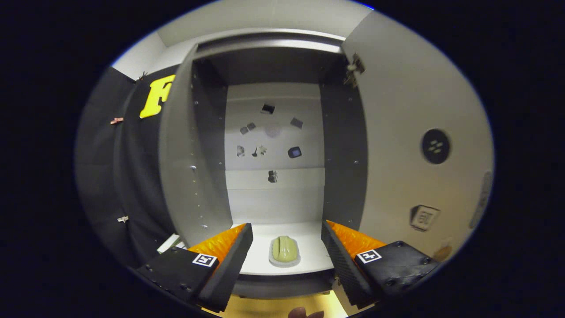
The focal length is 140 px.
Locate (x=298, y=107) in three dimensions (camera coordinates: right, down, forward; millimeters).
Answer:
(44, -234, 484)

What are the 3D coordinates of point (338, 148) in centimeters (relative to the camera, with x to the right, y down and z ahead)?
(14.3, -5.2, 37.3)

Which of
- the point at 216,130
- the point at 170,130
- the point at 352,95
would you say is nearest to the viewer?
the point at 170,130

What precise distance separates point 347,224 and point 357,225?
51 mm

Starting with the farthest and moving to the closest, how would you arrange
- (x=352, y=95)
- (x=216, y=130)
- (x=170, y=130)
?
(x=216, y=130)
(x=352, y=95)
(x=170, y=130)

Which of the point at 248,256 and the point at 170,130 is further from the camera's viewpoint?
the point at 248,256

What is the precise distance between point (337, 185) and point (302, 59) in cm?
43.4

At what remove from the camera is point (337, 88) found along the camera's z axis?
13.07 inches

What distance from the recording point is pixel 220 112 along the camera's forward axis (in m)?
0.42

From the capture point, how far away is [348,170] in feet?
1.06

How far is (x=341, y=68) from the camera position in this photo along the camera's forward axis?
10.85 inches

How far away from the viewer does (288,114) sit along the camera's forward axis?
482 mm

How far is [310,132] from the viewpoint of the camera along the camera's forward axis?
0.49 meters

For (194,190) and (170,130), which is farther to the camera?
(194,190)

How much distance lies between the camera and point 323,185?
49.9 centimetres

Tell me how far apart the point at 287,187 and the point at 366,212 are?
295mm

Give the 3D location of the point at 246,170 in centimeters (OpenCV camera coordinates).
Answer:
(-13.4, 2.1, 47.5)

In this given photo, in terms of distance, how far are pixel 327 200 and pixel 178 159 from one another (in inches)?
17.65

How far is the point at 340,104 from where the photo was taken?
1.103 feet

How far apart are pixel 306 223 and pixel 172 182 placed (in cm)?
44.8

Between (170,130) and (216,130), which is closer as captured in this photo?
(170,130)

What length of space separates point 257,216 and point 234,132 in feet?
1.15

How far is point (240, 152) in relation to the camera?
0.47 meters
